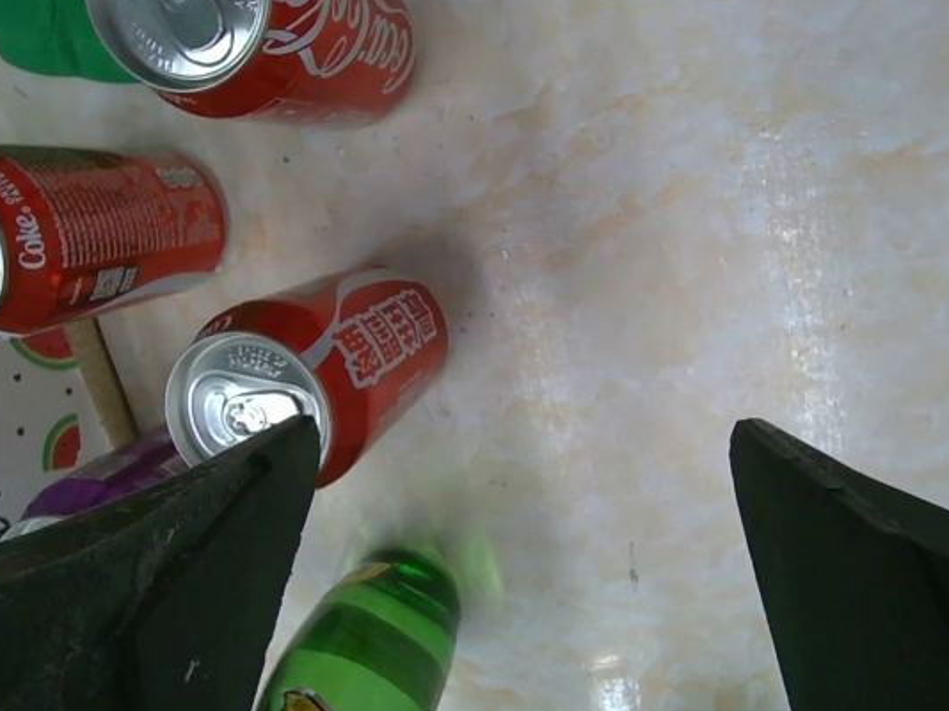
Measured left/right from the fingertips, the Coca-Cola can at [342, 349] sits 2 inches to the left.
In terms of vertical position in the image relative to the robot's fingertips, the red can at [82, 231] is further up.
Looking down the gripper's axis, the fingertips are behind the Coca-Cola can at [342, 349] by 2 inches.
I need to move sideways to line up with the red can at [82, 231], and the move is 6 inches to the left.
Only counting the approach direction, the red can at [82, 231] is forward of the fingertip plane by 4 inches.
